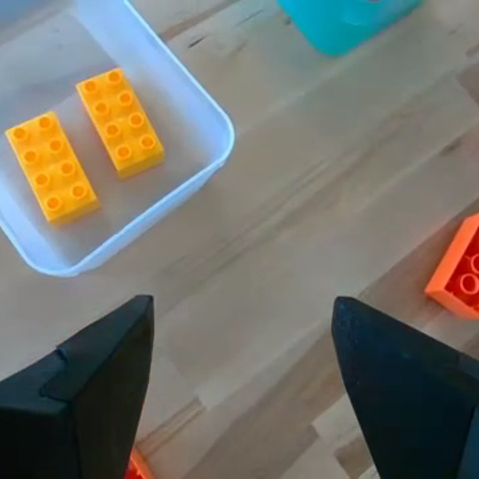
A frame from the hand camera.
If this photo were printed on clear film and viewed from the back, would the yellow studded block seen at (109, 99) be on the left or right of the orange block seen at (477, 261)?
Right
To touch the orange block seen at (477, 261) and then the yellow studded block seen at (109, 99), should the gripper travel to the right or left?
Left
